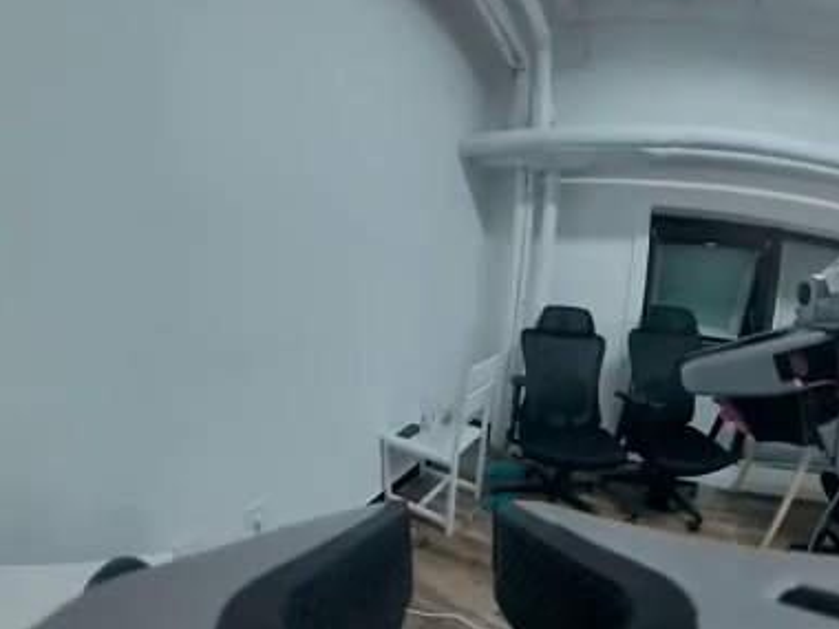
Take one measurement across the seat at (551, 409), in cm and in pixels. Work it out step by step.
Actual size ≈ 51.2 cm
Edges: (515, 417), (597, 401)
Size in pixels = √((597 − 515)² + (417 − 401)²) = 84 px
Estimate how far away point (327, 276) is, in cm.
119.7
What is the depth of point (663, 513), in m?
1.69
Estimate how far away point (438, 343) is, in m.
2.03
